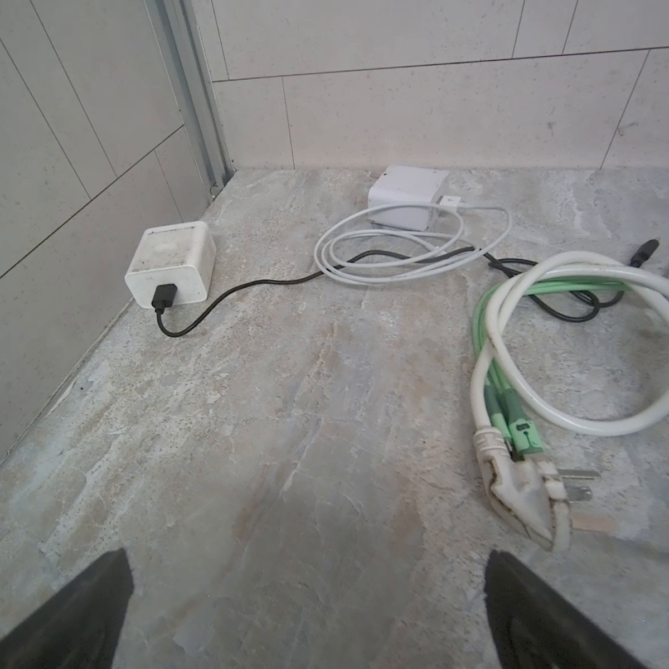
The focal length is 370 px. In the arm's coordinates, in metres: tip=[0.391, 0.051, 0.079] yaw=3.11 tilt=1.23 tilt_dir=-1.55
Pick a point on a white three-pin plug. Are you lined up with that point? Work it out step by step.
White three-pin plug: at (523, 492)
Going straight down, the gripper lands at: (327, 630)
Error right in the image ≈ 0.086 m
Error up in the image ≈ 0.040 m
Image right, in the arm's axes = (cos(yaw), sin(yaw)) = (cos(3.11), sin(3.11)) = (-1.000, 0.032)
Image up, in the arm's axes = (-sin(yaw), cos(yaw)) = (-0.032, -1.000)
Move = error right · image right + error up · image up = 0.086 · (-1.000, 0.032) + 0.040 · (-0.032, -1.000) = (-0.087, -0.037) m
Goal = tip + move = (0.391, 0.051) + (-0.087, -0.037) = (0.304, 0.014) m
Distance to move = √((-0.087)² + (-0.037)²) = 0.095 m
Lined up (within 0.02 m)? 0.095 ≥ 0.02, so no
